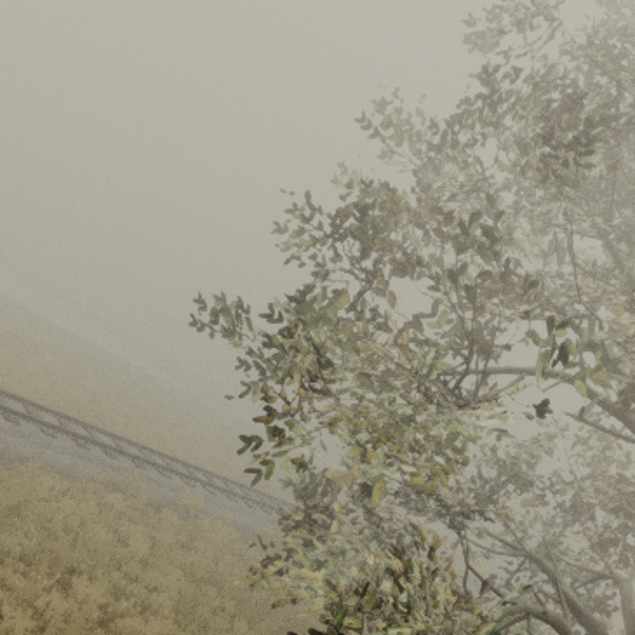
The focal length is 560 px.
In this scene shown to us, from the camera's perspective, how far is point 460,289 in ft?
31.4

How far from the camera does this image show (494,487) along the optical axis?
38.7ft

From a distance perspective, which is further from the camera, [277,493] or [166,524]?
[277,493]

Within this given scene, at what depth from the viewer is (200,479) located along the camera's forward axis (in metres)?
20.8

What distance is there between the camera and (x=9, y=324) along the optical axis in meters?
31.7

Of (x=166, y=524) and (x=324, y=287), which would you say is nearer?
(x=324, y=287)

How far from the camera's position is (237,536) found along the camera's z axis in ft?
60.4

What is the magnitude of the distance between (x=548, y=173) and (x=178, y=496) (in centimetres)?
1610

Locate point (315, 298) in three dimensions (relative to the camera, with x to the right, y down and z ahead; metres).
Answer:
(0.02, -0.31, 8.23)

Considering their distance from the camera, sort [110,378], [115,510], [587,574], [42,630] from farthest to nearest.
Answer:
1. [110,378]
2. [115,510]
3. [587,574]
4. [42,630]

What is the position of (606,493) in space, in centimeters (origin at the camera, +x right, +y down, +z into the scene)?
(645, 387, 1208)

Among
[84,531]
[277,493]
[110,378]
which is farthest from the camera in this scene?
[110,378]

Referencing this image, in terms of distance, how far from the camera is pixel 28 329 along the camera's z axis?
3395cm

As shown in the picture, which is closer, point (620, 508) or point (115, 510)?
point (620, 508)

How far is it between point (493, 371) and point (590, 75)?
19.3 ft

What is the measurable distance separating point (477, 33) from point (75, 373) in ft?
85.2

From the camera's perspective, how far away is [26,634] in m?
8.40

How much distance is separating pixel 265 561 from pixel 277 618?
9.14ft

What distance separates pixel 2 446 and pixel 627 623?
13833mm

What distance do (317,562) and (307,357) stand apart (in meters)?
5.01

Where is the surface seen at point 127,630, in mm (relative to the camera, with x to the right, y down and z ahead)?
(-3124, 5233, 9999)
